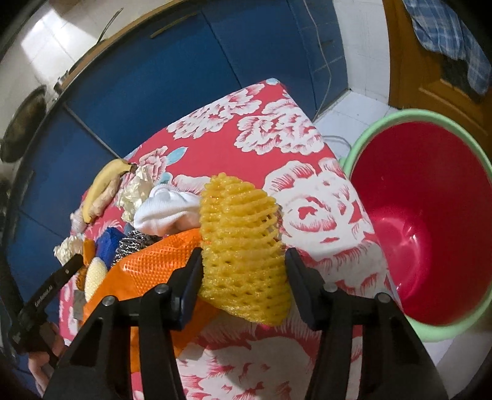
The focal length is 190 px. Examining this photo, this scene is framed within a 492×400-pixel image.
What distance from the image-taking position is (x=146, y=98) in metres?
0.427

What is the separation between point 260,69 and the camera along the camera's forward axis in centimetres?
57.6

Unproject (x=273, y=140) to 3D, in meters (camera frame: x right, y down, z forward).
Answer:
(0.030, -0.067, 0.191)

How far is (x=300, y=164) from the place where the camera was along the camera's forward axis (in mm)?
162

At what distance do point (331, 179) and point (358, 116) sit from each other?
1.019m

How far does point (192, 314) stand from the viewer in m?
0.076

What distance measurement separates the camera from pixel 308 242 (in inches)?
4.98

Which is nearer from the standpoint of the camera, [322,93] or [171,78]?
[171,78]

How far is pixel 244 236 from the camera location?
108mm

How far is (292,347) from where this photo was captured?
0.094 metres

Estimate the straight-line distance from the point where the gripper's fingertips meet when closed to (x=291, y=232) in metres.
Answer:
0.037

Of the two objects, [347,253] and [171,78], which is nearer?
[347,253]

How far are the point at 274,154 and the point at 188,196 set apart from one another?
9.1 cm

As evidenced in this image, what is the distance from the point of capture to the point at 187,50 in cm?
39.9

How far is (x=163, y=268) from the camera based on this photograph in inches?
4.19

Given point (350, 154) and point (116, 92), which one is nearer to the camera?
point (350, 154)

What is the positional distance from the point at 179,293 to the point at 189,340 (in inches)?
2.37

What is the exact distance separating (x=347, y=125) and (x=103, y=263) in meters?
1.094

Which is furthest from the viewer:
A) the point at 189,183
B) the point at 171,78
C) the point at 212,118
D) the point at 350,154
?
the point at 171,78

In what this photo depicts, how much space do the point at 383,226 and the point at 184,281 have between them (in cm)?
40.0

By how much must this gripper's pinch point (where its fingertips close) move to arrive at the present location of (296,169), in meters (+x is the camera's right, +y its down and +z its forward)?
(0.044, -0.067, 0.031)

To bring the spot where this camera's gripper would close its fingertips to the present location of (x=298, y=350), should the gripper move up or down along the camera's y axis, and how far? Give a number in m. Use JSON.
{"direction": "down", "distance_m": 0.059}

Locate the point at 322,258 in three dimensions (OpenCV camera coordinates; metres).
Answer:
(0.053, 0.037, 0.117)

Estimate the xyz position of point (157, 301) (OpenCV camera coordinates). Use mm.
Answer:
(-36, 41, 65)

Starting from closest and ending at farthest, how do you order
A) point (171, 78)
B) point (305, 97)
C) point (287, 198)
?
point (287, 198), point (171, 78), point (305, 97)

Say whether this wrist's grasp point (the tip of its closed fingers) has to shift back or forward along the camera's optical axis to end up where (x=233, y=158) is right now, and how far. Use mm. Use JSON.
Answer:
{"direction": "forward", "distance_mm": 70}

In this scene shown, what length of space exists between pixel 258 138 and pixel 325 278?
0.157 meters
